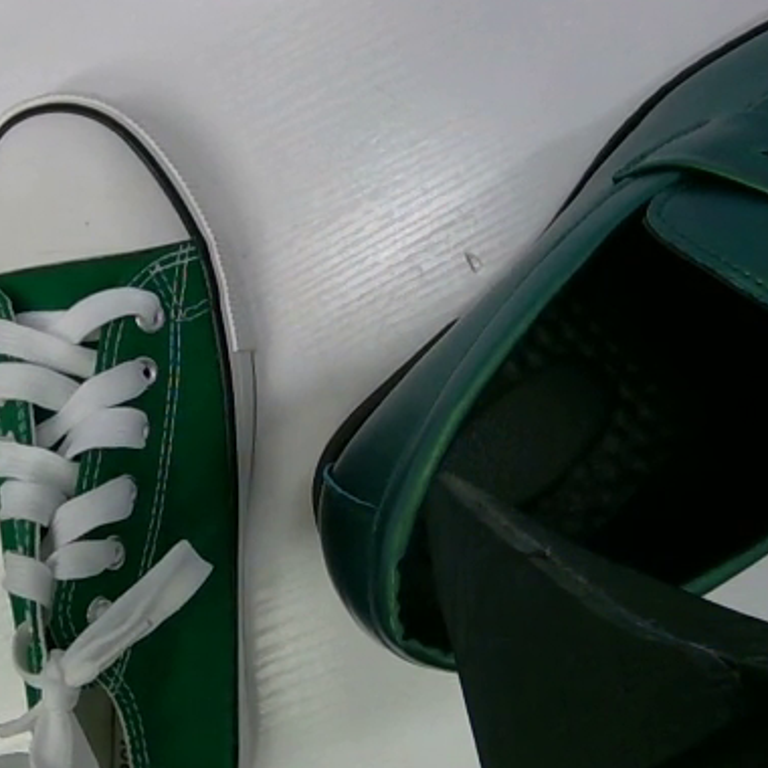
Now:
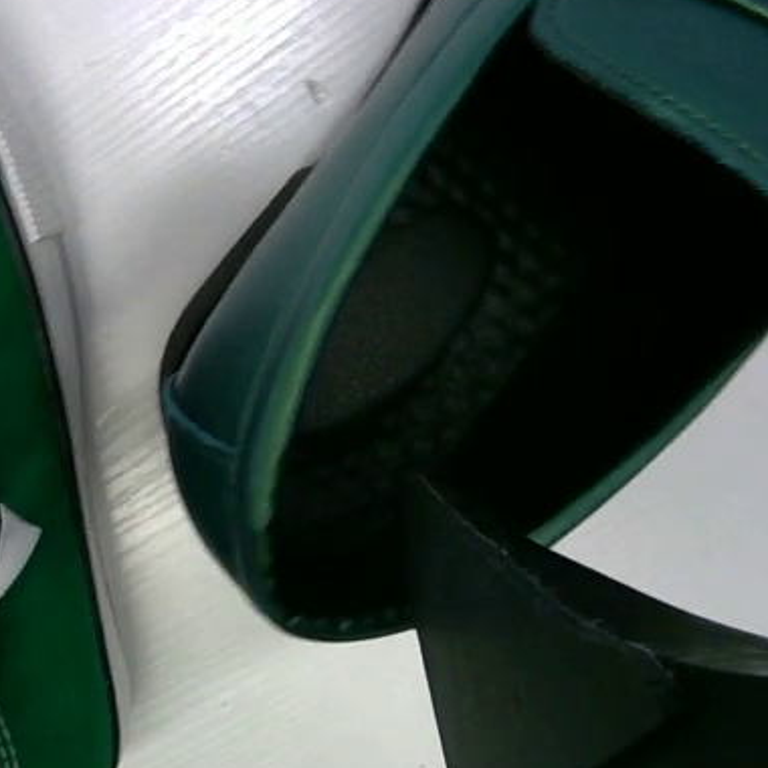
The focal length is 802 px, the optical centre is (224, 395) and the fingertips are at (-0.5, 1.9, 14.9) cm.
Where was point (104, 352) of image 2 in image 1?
[272, 453]
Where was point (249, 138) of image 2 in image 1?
[414, 293]
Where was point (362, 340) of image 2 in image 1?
[492, 457]
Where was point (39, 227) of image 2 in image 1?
[239, 342]
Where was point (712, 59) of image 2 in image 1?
out of view
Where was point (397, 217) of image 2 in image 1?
[532, 359]
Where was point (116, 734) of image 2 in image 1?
out of view
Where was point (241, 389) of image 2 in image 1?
[387, 463]
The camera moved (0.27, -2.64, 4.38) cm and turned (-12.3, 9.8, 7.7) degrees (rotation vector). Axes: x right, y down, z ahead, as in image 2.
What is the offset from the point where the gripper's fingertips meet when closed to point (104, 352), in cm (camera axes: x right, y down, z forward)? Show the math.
Same point in image 1: (272, 453)
Lens distortion: small
With the camera's turn undone = (272, 453) rotated by (12.3, -9.8, -7.7) degrees = (130, 282)
Shift in y = 282 - 352 = -70 px
Pixels from centre = 282 - 395 = -113 px
Depth = (focal length · move down - pixels from centre · move ahead) / shift = (802 · (-2.64) - (-113) · 4.38) / (-70) = (-2117.28 - (-494.94)) / (-70) = -1622.34 / (-70) = 23.2 cm
Right of the camera = (x - centre x) · depth / focal length = (104 - 224) · 23.2 / 802 = -3.5 cm
Down from the camera = (y - centre y) · depth / focal length = (352 - 395) · 23.2 / 802 = -1.2 cm
Offset = (right, down, depth) - fingertips = (-3.5, -1.2, 23.2) - (-0.5, 1.9, 14.9) = (-3.0, -3.1, 8.3) cm
Between the fingers? no
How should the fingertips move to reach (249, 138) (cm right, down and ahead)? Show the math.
Same point in image 1: (414, 293)
Lens distortion: small
With the camera's turn undone = (414, 293) rotated by (12.3, -9.8, -7.7) degrees = (252, 99)
Shift in y = 99 - 138 = -39 px
Pixels from centre = 99 - 395 = -296 px
Depth = (focal length · move down - pixels from centre · move ahead) / shift = (802 · (-2.64) - (-296) · 4.38) / (-39) = (-2117.28 - (-1296.48)) / (-39) = -820.8 / (-39) = 21.0 cm
Right of the camera = (x - centre x) · depth / focal length = (249 - 224) · 21.0 / 802 = 0.7 cm
Down from the camera = (y - centre y) · depth / focal length = (138 - 395) · 21.0 / 802 = -6.7 cm
Offset = (right, down, depth) - fingertips = (0.7, -6.7, 21.0) - (-0.5, 1.9, 14.9) = (1.2, -8.6, 6.1) cm
Between the fingers? no
